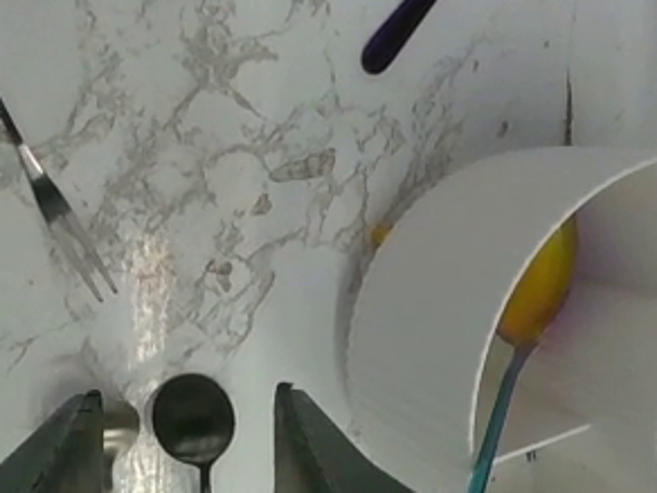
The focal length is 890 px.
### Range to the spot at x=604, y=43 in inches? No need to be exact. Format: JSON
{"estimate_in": 15}

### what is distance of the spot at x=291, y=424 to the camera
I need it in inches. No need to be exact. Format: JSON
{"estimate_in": 5}

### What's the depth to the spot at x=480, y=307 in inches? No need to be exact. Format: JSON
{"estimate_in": 10}

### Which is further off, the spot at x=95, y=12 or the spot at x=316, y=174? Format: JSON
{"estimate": "spot at x=316, y=174"}

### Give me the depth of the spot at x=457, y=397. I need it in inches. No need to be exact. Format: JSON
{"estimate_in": 10}

